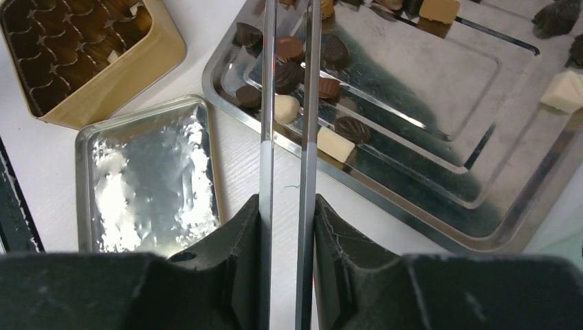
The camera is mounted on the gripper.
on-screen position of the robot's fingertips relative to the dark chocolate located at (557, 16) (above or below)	below
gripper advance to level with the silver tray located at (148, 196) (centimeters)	10.5
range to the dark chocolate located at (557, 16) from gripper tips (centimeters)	29.9
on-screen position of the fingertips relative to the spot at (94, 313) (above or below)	above
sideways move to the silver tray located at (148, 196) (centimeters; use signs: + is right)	-16.0
